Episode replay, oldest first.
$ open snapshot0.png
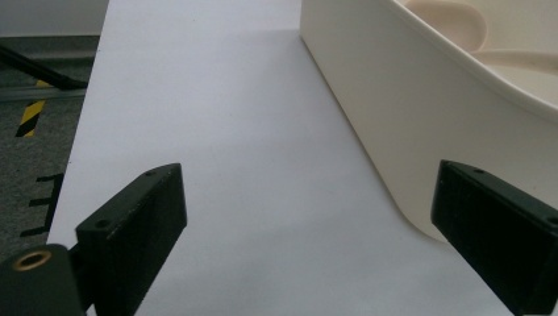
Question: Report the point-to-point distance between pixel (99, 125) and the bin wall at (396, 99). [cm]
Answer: Roughly 18.7cm in a straight line.

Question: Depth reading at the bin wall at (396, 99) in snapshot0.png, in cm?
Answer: 15.1cm, roughly.

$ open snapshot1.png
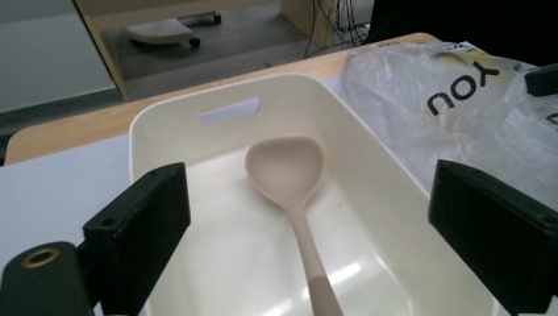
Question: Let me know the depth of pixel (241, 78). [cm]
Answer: Maybe 50.6cm.

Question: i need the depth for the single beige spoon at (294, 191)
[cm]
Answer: It's about 31.3cm away.

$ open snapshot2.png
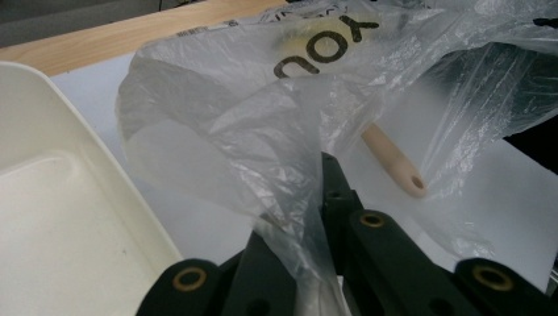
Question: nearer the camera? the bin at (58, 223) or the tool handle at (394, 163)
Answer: Going with the bin.

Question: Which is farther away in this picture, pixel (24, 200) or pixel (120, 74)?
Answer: Pixel (120, 74) sits farther back.

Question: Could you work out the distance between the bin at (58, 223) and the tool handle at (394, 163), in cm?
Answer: Around 31.9cm, point to point.

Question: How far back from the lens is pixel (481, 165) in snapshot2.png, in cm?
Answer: The camera is 36.2cm from pixel (481, 165) in snapshot2.png.

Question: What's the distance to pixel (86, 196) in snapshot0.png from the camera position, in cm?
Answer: Around 15.5cm.

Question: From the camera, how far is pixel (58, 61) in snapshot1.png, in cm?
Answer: About 115.6cm from the camera.

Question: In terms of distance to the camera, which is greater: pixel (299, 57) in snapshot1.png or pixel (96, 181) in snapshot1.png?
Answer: Pixel (299, 57) in snapshot1.png, it's more distant.

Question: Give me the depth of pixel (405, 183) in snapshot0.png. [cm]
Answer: The depth is 15.9cm.

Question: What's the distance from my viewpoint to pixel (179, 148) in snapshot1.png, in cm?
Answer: About 32.1cm.

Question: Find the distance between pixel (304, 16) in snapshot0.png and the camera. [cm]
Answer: Roughly 26.7cm from the viewpoint.

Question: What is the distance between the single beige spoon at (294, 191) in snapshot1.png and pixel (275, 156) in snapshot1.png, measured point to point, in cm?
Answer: Roughly 4.4cm in a straight line.

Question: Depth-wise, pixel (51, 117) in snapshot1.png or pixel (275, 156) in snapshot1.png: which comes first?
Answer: Pixel (275, 156) in snapshot1.png is closest.

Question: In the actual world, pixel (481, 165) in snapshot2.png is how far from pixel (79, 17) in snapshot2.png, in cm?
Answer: roughly 158.2cm

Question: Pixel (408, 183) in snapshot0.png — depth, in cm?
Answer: Maybe 15.6cm.

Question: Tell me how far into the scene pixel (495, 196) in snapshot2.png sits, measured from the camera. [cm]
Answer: Close to 33.6cm.

